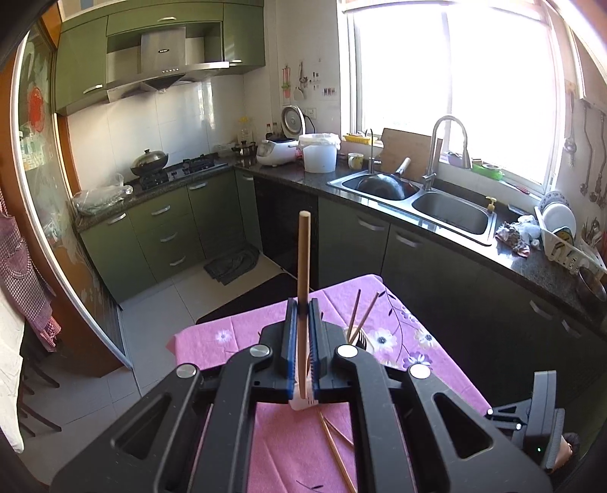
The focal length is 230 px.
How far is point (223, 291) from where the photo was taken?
1.663 m

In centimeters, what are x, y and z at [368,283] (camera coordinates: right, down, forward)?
(19.7, 10.0, 65.9)

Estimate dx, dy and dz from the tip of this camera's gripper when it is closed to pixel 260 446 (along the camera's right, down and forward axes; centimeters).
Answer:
(-7.4, 32.1, 17.2)

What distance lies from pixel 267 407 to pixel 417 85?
1.646 metres

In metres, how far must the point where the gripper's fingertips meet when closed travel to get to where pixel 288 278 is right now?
1.620

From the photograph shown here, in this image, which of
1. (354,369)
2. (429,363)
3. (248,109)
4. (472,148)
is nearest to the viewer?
(354,369)

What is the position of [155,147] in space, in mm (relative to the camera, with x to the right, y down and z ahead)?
(-1260, -877, 1593)

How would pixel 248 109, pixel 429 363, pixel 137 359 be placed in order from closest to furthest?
pixel 429 363 < pixel 137 359 < pixel 248 109

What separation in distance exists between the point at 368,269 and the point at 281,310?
0.607 metres

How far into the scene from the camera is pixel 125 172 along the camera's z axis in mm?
1474

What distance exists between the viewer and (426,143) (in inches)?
42.12

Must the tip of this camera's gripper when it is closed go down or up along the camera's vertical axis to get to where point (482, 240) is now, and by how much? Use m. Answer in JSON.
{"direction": "up", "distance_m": 0.066}

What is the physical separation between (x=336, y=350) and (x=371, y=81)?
5.666 ft

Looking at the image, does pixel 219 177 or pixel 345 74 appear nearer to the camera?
pixel 345 74

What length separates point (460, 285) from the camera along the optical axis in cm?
70.6

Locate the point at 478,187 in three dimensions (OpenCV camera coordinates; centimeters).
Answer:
(94.1, -32.4, 94.8)

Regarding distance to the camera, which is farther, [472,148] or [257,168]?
[257,168]

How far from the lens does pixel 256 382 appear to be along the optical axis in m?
0.068

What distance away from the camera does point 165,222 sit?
146.9 centimetres

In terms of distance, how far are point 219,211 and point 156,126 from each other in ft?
3.258

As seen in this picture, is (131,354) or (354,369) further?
(131,354)

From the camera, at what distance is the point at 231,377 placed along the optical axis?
6.4cm

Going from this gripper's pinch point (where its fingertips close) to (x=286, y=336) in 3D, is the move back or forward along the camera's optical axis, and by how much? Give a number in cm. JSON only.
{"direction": "back", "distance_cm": 4.2}

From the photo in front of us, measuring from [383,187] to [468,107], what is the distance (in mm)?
738

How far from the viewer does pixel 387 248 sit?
3.050ft

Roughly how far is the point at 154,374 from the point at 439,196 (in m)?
1.883

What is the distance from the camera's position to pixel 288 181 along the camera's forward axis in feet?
4.063
